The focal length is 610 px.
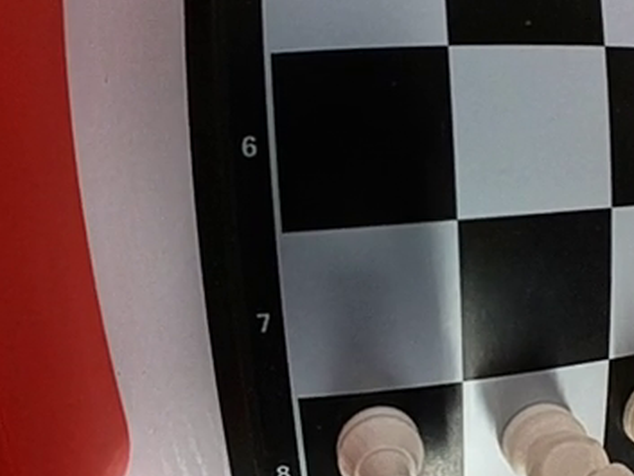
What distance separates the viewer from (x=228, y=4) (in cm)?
10.2

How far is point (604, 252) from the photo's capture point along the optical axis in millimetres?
111

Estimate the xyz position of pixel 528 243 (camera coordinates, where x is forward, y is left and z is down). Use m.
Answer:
(0.110, -0.040, 0.001)

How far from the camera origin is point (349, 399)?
0.114 meters

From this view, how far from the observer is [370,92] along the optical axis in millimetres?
105

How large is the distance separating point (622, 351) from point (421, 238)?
50 millimetres

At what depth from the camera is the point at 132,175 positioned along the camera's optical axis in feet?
0.397

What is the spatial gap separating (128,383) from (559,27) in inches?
4.52

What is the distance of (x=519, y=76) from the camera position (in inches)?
4.13

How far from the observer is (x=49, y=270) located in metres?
0.102

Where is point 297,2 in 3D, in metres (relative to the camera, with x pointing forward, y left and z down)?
(0.102, 0.004, -0.041)

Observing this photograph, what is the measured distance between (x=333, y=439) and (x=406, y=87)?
6.8 centimetres

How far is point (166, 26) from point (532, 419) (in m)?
0.106

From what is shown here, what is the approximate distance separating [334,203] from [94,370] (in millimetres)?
59

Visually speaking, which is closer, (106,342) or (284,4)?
(284,4)

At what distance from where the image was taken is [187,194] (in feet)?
0.398

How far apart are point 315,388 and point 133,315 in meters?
0.042

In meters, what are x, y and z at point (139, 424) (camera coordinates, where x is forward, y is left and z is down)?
(0.130, 0.040, 0.042)

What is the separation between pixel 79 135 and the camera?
0.120 m
